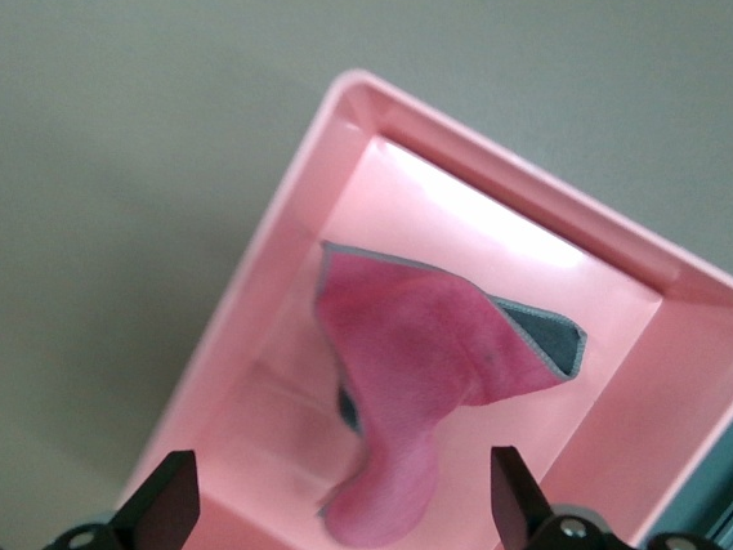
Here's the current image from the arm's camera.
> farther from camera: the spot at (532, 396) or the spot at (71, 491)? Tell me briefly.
I think the spot at (71, 491).
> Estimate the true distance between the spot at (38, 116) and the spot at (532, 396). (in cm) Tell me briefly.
roughly 40 cm
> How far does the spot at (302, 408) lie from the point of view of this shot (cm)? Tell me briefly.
Roughly 36 cm.
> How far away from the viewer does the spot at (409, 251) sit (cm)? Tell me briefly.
Close to 34 cm.
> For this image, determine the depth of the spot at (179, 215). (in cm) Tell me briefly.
About 36 cm.
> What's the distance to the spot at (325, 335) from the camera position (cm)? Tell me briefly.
Roughly 35 cm from the viewpoint.
